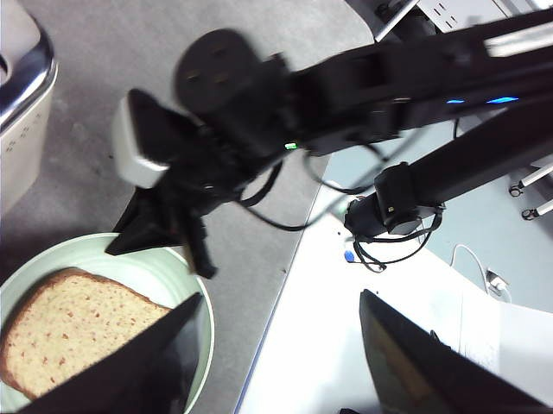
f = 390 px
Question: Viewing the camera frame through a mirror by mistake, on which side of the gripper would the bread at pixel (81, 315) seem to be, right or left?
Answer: right

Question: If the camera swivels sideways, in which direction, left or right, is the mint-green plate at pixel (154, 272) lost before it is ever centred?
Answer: right

